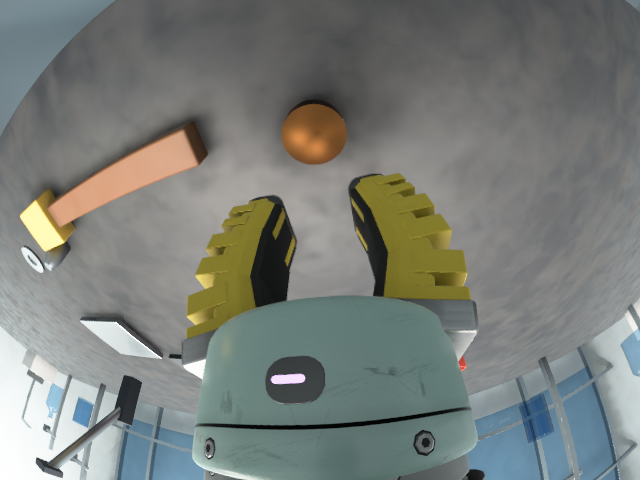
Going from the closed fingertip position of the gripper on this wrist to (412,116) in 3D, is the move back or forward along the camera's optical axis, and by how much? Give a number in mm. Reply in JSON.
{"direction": "forward", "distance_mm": 20}

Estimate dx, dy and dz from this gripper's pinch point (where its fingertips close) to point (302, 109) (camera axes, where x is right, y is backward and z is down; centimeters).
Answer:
(-1.0, -0.3, -6.1)

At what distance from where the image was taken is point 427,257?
0.069 meters

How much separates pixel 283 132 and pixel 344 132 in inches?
1.30

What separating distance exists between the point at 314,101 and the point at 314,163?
0.118 feet

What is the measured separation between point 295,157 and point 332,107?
0.116ft

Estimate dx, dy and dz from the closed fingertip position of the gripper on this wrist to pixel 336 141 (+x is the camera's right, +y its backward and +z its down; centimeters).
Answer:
(0.8, -1.2, -4.6)

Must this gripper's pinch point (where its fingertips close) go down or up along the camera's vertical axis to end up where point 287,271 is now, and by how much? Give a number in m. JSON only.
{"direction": "down", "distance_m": 0.021}

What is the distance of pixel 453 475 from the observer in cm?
2.6

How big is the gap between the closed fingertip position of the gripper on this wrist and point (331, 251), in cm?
9.4

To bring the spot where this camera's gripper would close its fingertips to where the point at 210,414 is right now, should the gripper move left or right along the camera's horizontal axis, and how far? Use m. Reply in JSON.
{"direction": "left", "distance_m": 0.021}

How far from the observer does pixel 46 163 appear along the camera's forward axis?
133 mm

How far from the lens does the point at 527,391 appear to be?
151.2cm

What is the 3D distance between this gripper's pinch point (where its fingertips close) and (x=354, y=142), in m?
0.066

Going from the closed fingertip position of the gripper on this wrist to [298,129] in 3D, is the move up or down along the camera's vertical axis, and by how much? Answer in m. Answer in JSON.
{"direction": "up", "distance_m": 0.050}

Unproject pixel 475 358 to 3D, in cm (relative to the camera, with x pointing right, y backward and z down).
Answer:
(32.4, -42.7, 24.7)

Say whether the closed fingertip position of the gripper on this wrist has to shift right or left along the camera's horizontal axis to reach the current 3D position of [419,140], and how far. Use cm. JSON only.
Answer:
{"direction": "right", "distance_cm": 6.3}

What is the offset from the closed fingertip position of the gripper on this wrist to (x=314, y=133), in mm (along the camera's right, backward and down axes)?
(-3, -7, -48)

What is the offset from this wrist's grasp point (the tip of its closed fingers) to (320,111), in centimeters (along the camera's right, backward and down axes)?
(0.0, -0.3, -6.0)

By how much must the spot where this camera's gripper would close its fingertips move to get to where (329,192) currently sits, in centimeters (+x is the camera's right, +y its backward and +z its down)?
(0.6, -5.6, -2.6)
